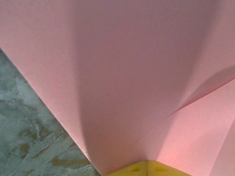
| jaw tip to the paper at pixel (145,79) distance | 4.9 centimeters |
